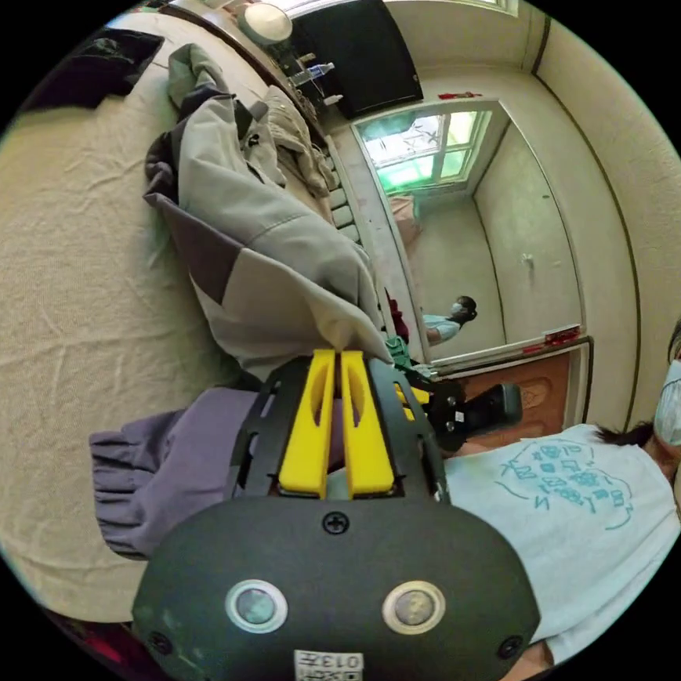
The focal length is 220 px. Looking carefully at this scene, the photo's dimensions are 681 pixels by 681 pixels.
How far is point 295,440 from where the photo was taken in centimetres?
7.1

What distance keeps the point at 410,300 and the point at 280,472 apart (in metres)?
1.167

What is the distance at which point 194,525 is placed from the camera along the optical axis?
3.8 centimetres

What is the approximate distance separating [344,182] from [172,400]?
1309mm

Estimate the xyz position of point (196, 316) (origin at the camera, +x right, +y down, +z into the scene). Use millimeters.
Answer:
(-129, -22, 173)

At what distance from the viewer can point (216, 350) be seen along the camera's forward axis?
18.5 centimetres

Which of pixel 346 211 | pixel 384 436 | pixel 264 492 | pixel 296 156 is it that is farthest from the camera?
pixel 346 211

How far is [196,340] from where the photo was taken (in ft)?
0.556

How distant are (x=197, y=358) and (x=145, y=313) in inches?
2.32

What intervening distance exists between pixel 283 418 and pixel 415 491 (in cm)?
5.4

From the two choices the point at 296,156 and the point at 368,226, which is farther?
the point at 368,226

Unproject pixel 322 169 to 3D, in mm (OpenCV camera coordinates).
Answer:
(-56, -540, 577)

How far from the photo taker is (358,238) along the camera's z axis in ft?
3.530

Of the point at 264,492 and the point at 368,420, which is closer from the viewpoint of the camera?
the point at 264,492

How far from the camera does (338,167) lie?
3.408 ft

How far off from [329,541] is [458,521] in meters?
0.034

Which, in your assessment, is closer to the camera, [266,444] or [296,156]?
[266,444]

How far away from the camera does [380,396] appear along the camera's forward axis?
3.53 inches

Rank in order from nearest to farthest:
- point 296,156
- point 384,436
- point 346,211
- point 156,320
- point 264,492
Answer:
1. point 264,492
2. point 384,436
3. point 156,320
4. point 296,156
5. point 346,211

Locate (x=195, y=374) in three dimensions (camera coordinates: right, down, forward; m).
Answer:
(-0.123, 0.028, 0.161)

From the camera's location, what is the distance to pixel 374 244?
1.110m

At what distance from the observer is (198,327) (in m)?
0.173

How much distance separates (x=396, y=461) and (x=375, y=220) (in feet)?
4.123
